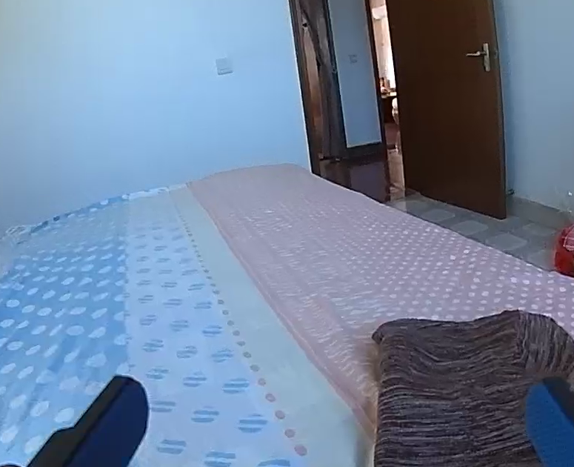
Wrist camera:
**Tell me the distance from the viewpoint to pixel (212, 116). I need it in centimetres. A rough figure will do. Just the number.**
244

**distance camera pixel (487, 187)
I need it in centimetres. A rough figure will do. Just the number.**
241

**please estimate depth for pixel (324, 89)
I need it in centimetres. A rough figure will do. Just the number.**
418

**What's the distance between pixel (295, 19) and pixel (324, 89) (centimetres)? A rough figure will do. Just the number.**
176

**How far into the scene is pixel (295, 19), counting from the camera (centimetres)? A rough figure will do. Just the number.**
245

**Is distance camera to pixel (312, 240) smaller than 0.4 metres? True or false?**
False

